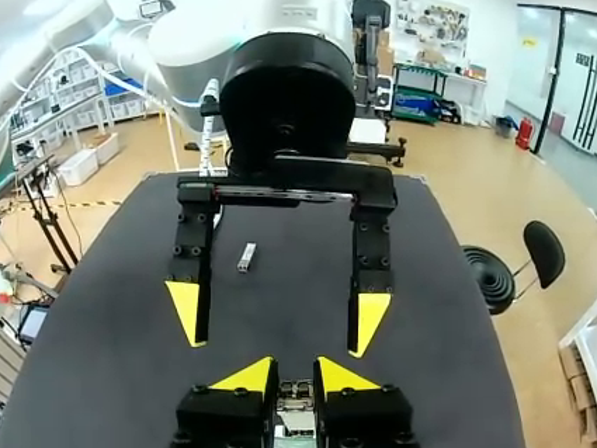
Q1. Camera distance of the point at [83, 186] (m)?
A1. 2.339 m

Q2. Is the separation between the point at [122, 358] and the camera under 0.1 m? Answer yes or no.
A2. no

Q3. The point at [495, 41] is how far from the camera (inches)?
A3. 114.3 in

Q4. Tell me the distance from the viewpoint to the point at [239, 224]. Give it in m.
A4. 0.511 m

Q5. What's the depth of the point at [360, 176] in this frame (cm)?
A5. 18.0 cm

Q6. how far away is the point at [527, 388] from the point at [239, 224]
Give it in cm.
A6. 132.1 cm

